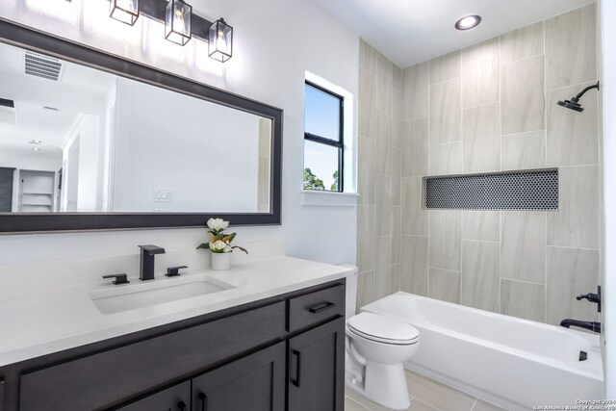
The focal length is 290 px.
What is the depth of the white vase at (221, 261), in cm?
142.3
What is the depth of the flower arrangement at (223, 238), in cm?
144.9
